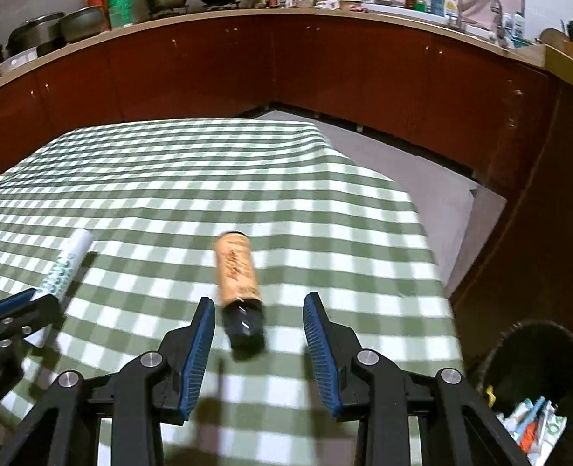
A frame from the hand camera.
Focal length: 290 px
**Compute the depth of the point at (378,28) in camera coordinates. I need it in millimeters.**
It's about 1156 mm away.

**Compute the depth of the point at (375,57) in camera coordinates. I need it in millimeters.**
It's about 1276 mm away.

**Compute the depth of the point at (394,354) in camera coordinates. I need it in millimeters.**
It's about 134 mm away.

